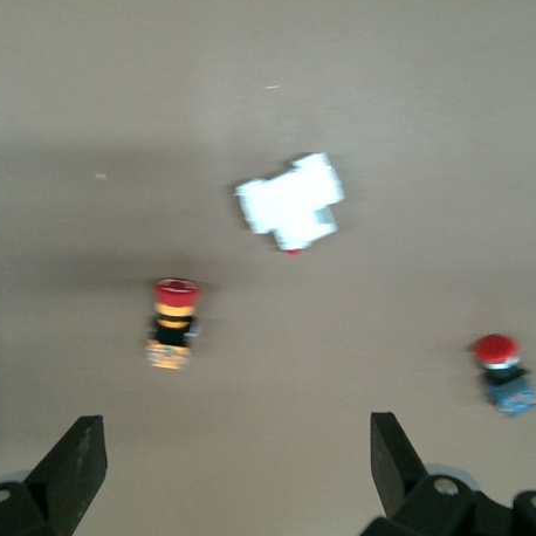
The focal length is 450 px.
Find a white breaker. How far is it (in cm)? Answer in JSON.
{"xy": [291, 203], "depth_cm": 37.7}
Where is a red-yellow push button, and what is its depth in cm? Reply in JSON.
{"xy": [172, 324], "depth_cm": 40.2}
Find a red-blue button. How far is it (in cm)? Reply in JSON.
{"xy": [503, 373], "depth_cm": 44.3}
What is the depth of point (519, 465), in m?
0.503
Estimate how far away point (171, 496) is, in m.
0.477
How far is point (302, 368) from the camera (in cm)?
45.3
